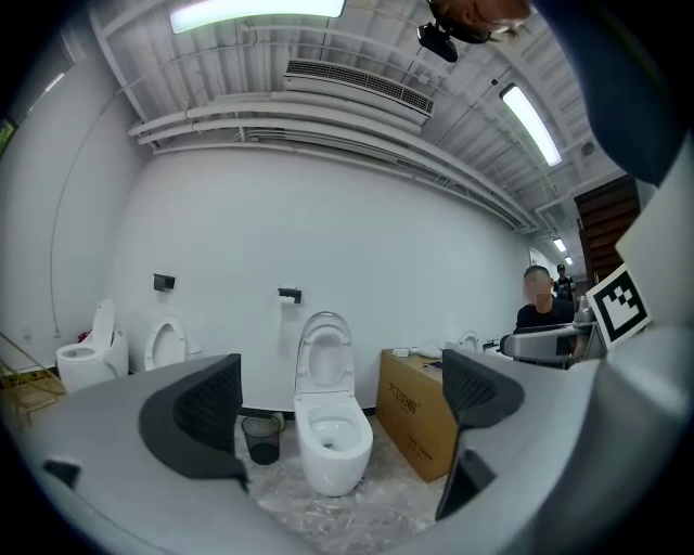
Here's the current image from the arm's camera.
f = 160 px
What is the distance between the camera and the surface at column 447, row 209 in m?
Answer: 1.83
What is the distance between the camera and the surface at column 307, row 166 in m?
Answer: 1.43
What is the distance between the camera and the surface at column 453, row 213 in m?
Answer: 1.86
What is the distance between the camera and the surface at column 393, row 162 in m?
Answer: 1.57
What is the distance between the camera and the surface at column 477, row 201 in m?
Answer: 1.87
